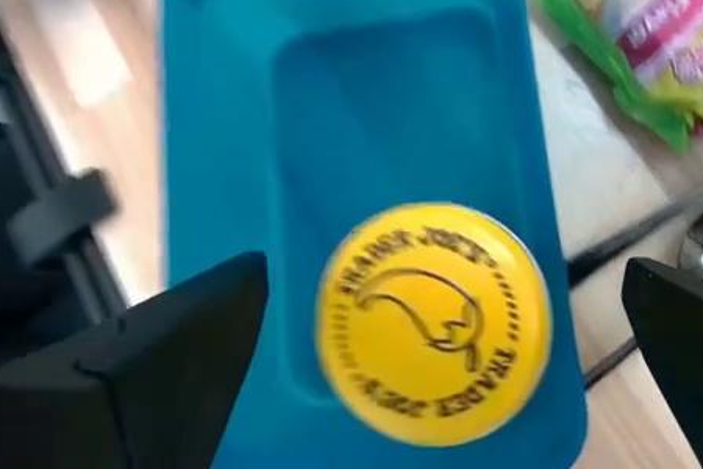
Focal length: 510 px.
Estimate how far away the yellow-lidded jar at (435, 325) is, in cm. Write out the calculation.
True size ≈ 4.7 cm
Edges: (316, 325), (550, 325)
Apparent size = 550 − 316 = 234 px
Distance from the camera = focal length × true size ÷ apparent size = 510 × 4.7 ÷ 234 = 10.2 cm
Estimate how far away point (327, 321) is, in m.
0.105
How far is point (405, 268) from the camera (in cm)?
10.1
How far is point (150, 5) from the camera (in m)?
0.264
